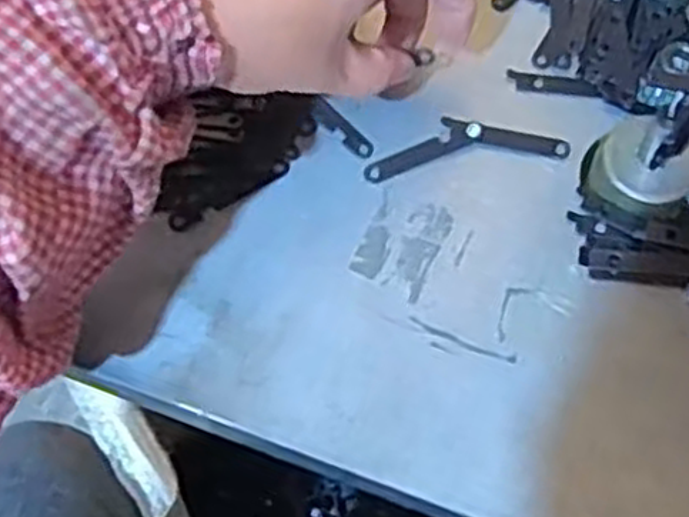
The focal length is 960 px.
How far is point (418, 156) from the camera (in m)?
0.395
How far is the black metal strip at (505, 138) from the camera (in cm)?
40.2
